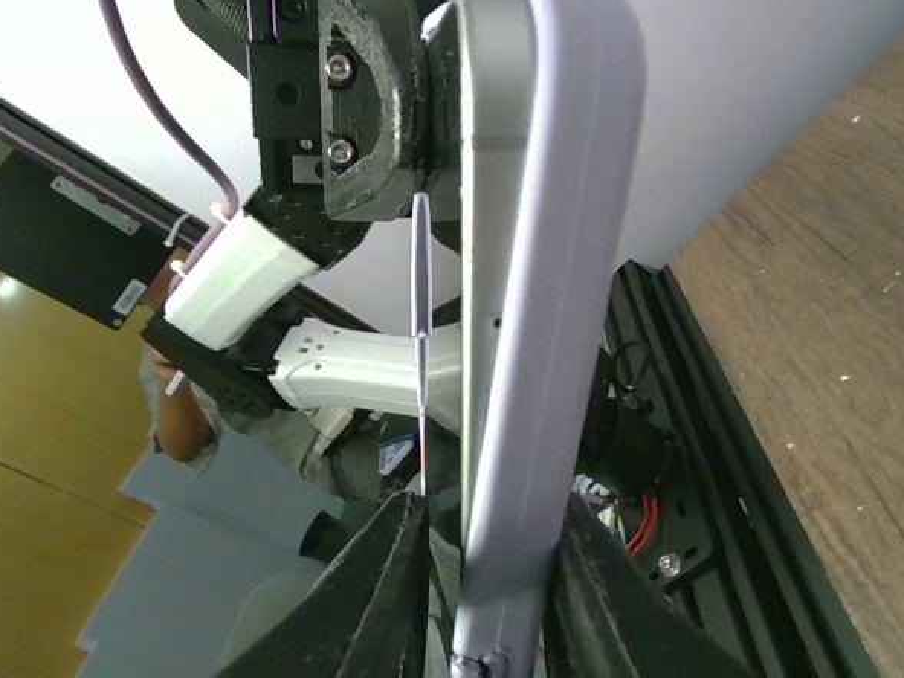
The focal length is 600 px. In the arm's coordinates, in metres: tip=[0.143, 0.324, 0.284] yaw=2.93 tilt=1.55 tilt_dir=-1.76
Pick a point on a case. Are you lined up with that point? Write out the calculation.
Case: pixel (577, 251)
Spot straight below the gripper: below the picture
Error right in the picture ~ 0.045 m
Error up in the picture ~ -0.009 m (measured in the arm's xy plane; from this camera angle, the point appears above the landing spot)
Picture right, in the arm's axes = (cos(yaw), sin(yaw)) = (cos(2.93), sin(2.93)) = (-0.978, 0.210)
Picture up, in the arm's axes = (-sin(yaw), cos(yaw)) = (-0.210, -0.978)
Move = error right * picture right + error up * picture up = 0.045 * (-0.978, 0.210) + (-0.009) * (-0.210, -0.978) = (-0.042, 0.018) m
New position = tip + move = (0.143, 0.324) + (-0.042, 0.018) = (0.101, 0.342) m
Length of the move = sqrt((-0.042)**2 + 0.018**2) = 0.046 m
Lined up (within 0.02 m)? 0.046 >= 0.02, so no
